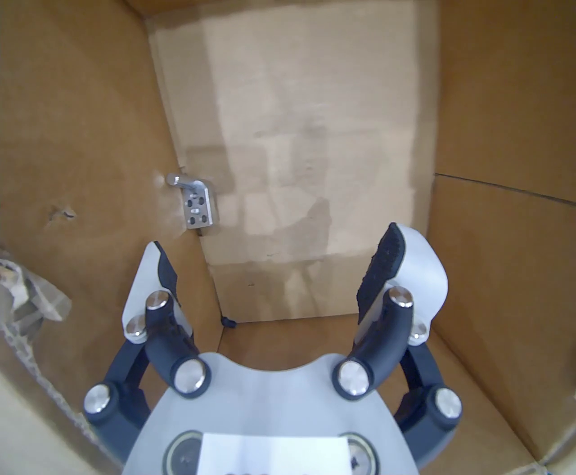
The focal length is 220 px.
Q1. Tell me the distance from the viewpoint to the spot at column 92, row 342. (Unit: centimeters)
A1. 8.4 centimeters.

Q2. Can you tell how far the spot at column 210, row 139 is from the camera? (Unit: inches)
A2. 6.9 inches.

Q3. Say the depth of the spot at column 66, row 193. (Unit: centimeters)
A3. 8.2 centimeters.

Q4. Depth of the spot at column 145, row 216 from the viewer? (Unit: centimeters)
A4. 13.0 centimeters.

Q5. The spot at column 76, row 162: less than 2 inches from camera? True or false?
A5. False.

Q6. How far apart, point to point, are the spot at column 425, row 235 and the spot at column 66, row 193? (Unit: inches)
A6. 10.2 inches.

